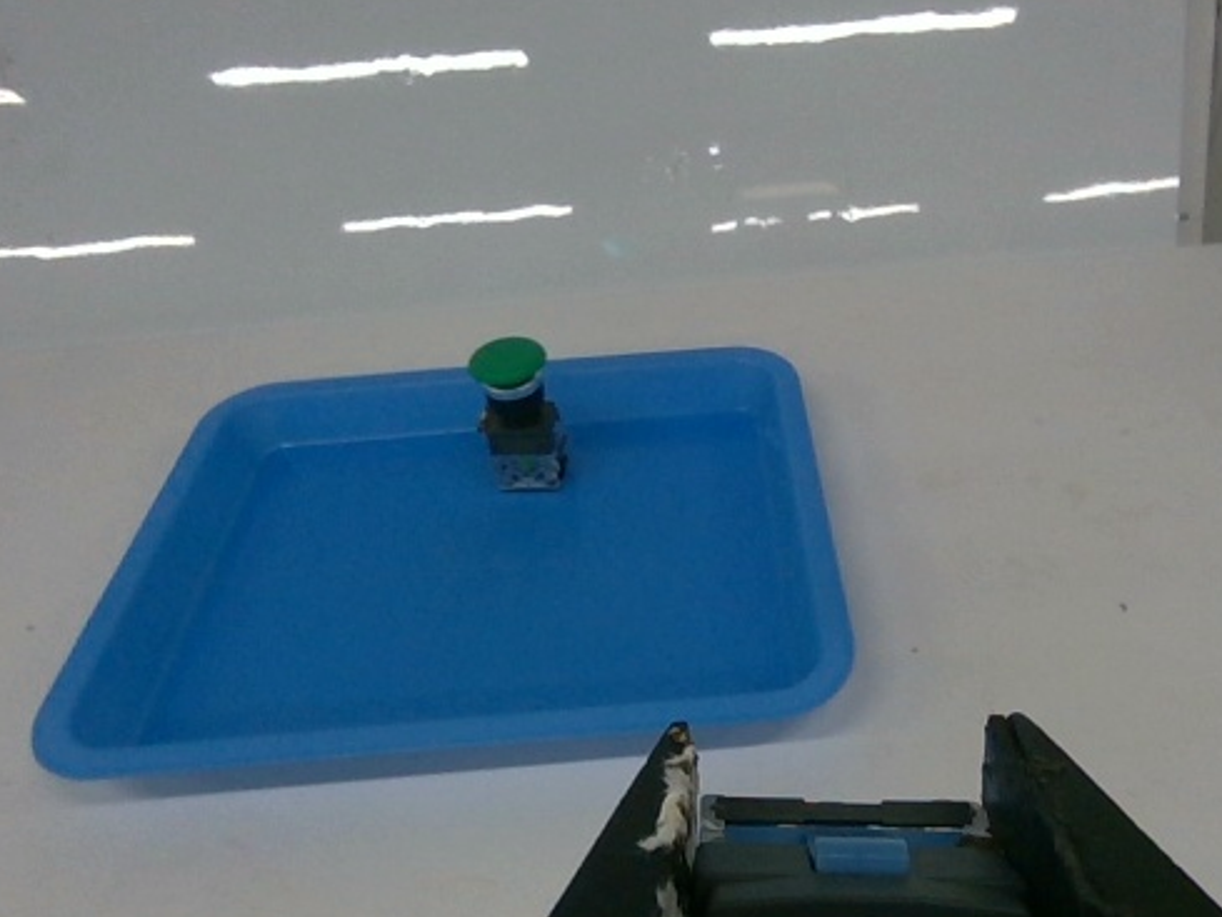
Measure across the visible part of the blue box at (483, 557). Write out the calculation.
Real size ≈ 33.2 cm
Edges: (103, 596), (829, 523)
Size in pixels = √((829 − 103)² + (596 − 523)²) = 730 px
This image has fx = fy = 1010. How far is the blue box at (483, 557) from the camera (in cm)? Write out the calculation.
Distance = focal length × real size / size in pixels = 1010 × 33.2 / 730 = 45.9 cm
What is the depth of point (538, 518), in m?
0.521
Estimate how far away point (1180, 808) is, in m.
0.392
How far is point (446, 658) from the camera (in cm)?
45.6
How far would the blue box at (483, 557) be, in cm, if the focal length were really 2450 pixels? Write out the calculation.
Distance = focal length × real size / size in pixels = 2450 × 33.2 / 730 = 111.4 cm
